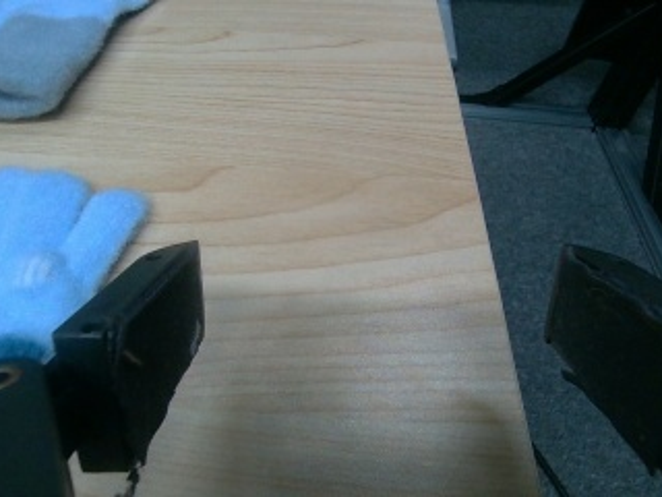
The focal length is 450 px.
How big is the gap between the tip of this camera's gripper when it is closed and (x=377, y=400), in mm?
32

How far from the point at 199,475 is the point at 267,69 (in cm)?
16.6

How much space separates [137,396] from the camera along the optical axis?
0.07 meters

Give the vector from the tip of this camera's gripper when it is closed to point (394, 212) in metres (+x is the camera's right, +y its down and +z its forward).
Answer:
(0.013, -0.019, 0.040)

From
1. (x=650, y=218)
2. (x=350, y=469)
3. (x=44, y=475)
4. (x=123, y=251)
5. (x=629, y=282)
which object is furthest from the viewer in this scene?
(x=650, y=218)

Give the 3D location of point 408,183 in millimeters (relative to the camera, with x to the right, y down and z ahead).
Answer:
(28, -23, 161)

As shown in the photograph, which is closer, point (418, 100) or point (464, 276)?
point (464, 276)

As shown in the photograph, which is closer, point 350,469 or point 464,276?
point 350,469

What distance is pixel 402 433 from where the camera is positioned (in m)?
0.11

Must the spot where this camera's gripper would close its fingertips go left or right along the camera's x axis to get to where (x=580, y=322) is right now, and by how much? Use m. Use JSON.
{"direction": "right", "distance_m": 0.037}

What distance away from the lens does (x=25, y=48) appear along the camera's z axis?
0.17 metres

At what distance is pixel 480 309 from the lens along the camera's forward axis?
130 millimetres

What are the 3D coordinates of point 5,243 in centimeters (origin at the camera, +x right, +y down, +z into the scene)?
(-9.1, -0.1, 12.4)

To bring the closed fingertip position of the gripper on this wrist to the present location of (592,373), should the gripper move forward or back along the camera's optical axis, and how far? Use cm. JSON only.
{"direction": "back", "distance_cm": 3.3}

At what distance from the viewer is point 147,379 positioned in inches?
2.84

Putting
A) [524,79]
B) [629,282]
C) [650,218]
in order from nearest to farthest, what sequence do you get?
[629,282] → [650,218] → [524,79]

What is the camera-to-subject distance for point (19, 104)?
0.537 feet

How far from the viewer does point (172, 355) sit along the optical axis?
0.269ft

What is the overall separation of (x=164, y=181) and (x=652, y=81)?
1295mm

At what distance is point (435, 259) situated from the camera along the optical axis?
0.14 m

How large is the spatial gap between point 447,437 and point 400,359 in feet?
0.07

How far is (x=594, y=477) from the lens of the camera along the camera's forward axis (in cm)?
68.9

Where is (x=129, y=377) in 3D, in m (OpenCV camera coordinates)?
(-0.030, 0.019, 0.066)

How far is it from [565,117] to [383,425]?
1.34 meters

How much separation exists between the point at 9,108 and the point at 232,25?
0.360 feet

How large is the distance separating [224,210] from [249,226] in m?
0.01

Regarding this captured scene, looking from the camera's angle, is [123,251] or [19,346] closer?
[19,346]
